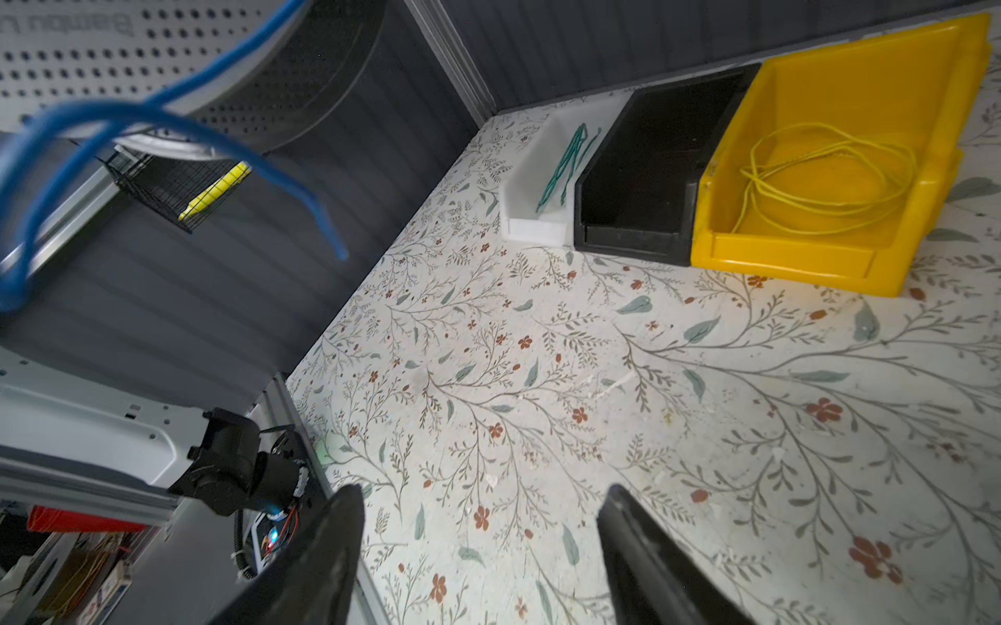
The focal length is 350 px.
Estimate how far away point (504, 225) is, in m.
0.474
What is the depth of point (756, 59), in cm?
43.3
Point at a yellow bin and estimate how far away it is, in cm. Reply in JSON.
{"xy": [891, 87], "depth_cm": 27.0}
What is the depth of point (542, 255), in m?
0.462
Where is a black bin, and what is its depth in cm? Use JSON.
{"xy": [637, 183], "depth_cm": 42.6}
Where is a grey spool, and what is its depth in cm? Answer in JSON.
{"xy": [78, 50], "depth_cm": 10.6}
